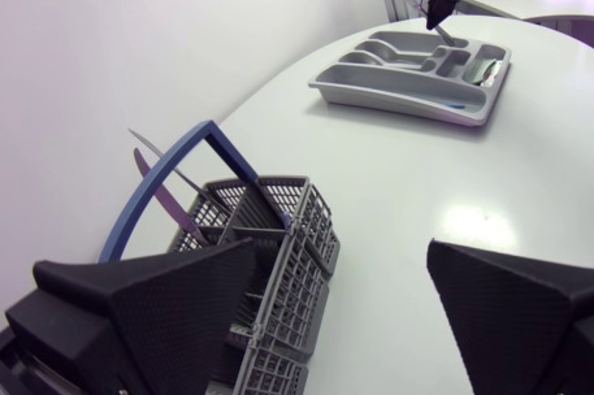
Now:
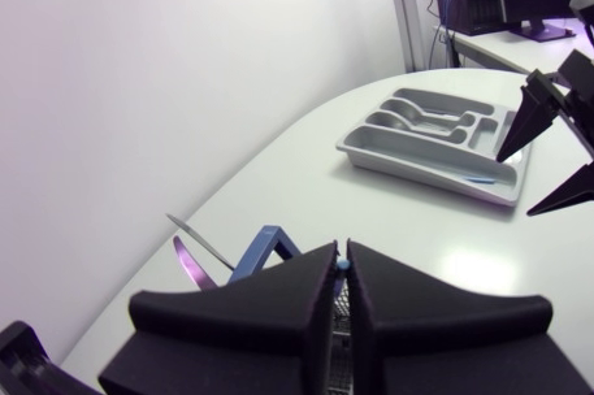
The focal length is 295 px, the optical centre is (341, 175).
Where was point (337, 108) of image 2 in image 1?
[319, 58]
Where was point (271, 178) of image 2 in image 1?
[252, 123]
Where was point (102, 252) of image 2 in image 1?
[95, 206]
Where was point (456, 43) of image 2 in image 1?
out of view
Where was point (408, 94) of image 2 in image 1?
[384, 36]
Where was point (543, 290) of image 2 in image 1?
[520, 208]
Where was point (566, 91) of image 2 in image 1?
[550, 30]
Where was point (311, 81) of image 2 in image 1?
[294, 35]
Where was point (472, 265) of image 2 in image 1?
[440, 183]
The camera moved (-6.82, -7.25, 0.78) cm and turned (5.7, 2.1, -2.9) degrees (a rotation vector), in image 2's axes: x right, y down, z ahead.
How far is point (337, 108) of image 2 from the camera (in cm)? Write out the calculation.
Match in image 1: (319, 58)
Lens distortion: too large to triangulate
Depth by eye ≈ 84.8 cm
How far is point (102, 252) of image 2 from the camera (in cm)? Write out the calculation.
Match in image 1: (95, 206)
Lens distortion: too large to triangulate
Depth by eye ≈ 45.2 cm
